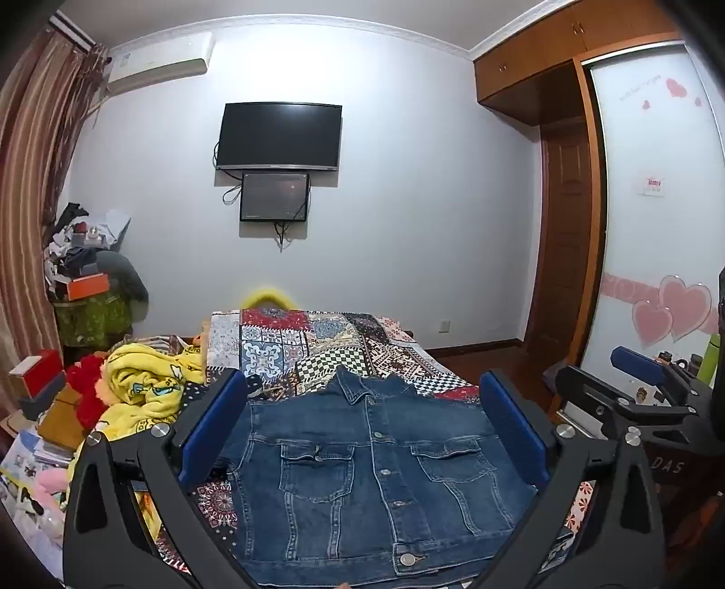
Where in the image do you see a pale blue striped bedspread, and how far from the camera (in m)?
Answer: I can't spot any pale blue striped bedspread.
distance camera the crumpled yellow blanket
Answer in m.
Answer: The crumpled yellow blanket sits about 0.468 m away.
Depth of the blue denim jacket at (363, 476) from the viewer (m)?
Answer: 0.365 m or so.
